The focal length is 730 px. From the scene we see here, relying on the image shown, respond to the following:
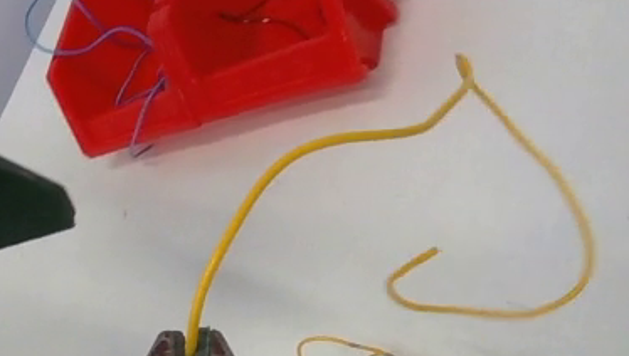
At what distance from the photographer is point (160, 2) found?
0.453m

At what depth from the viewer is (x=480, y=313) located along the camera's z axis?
325mm

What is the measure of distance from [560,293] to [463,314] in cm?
4.2

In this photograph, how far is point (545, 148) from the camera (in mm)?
348

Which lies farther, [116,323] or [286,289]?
[116,323]

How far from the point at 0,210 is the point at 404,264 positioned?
0.194 meters

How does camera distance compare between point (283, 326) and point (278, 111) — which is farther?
point (278, 111)

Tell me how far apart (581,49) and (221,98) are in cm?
19.9

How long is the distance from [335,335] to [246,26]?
0.768 ft

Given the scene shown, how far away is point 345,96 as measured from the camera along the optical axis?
43.9 cm

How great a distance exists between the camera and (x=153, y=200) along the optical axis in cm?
50.2

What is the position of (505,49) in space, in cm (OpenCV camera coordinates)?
(9.2, -6.3, 38.9)

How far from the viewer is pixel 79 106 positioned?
522 mm

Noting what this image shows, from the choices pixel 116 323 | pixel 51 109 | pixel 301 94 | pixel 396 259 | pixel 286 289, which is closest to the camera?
pixel 396 259

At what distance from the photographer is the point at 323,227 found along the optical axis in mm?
400

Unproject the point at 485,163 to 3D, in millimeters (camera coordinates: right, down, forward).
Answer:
(79, -6, 362)

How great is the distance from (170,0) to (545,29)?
0.694 feet

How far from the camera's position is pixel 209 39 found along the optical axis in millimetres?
467

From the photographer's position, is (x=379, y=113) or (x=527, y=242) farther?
(x=379, y=113)

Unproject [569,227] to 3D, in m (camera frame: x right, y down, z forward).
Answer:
(0.105, 0.022, 0.323)

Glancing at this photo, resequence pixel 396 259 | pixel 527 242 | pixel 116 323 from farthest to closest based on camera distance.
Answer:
pixel 116 323 > pixel 396 259 > pixel 527 242

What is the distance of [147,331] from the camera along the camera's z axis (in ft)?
1.456

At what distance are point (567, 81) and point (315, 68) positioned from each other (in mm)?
128
